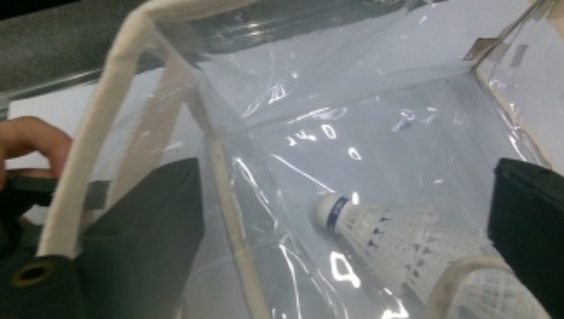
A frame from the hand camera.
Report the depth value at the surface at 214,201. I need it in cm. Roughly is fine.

29 centimeters

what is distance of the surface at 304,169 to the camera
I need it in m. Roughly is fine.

0.30 meters

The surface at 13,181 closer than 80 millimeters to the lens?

no

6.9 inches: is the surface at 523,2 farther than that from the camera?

yes

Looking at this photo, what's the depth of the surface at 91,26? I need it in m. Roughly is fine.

1.26 meters

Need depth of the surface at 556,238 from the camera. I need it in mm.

72 millimeters

